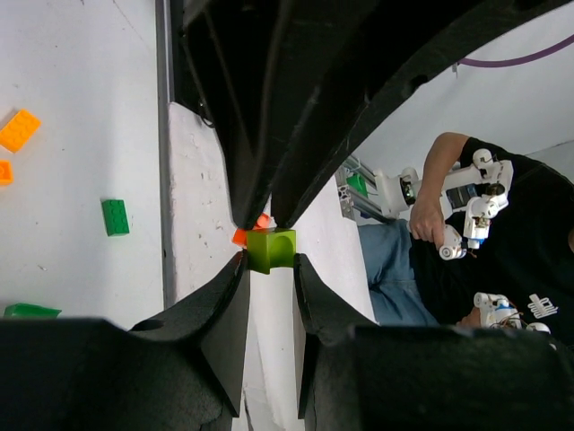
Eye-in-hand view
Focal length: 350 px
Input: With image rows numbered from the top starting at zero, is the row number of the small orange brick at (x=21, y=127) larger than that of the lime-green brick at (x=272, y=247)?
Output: No.
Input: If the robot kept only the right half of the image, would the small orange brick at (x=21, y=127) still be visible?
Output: No.
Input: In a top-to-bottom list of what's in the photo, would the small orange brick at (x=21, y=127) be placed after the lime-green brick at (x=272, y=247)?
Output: No.
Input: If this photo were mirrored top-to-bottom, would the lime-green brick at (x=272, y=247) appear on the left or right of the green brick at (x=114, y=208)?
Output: Right.
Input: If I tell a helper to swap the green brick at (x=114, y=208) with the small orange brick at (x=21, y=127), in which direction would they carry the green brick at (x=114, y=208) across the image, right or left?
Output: Left.
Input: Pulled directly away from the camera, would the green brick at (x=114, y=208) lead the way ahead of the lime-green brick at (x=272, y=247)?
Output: Yes.
